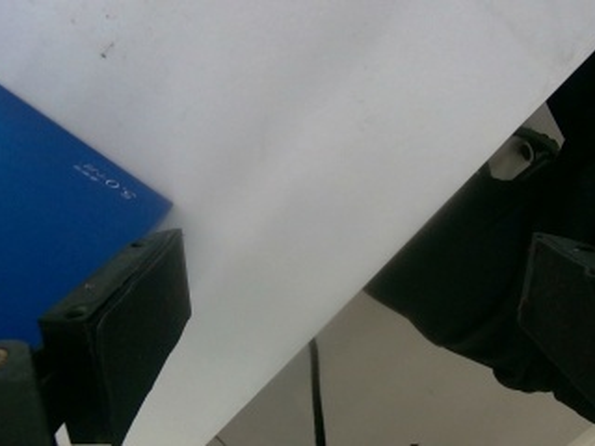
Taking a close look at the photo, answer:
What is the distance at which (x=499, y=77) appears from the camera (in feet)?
0.809

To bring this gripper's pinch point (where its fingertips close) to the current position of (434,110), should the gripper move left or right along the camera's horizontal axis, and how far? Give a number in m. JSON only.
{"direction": "right", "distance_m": 0.073}

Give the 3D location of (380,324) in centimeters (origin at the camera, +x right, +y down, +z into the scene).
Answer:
(21.6, 26.4, 104.4)

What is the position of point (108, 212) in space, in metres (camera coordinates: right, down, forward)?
(-0.099, -0.005, 0.216)

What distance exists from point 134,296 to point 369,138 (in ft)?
0.688

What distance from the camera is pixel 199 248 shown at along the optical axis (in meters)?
0.279

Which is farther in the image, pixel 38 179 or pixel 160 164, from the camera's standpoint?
pixel 160 164

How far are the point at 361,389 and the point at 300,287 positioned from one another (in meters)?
0.945

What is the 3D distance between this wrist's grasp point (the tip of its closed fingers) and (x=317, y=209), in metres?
0.159

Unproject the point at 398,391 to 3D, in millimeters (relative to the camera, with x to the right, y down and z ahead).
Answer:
(287, 476, 1126)

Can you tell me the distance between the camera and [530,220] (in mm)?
384

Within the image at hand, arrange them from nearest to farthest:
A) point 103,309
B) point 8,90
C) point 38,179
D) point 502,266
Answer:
point 103,309 → point 38,179 → point 8,90 → point 502,266

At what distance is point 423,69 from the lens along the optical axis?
24.4cm

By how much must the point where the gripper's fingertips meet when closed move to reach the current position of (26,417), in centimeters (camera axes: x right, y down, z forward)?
(-4.7, 1.6, -6.3)

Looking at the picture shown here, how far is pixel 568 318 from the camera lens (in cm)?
7.9

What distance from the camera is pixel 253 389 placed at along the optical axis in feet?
1.039

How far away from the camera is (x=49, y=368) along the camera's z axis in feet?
0.206

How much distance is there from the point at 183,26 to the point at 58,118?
9.4cm

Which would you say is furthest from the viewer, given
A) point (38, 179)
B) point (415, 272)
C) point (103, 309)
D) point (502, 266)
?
point (415, 272)

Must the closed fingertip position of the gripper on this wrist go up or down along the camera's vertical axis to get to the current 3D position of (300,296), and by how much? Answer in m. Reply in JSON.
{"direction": "down", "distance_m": 0.045}

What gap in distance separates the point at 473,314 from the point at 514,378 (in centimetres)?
9.0

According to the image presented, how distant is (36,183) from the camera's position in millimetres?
195

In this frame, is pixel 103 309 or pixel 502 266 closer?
pixel 103 309

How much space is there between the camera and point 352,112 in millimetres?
252

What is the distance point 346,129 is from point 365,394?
1039 mm

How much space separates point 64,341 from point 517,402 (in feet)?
4.531
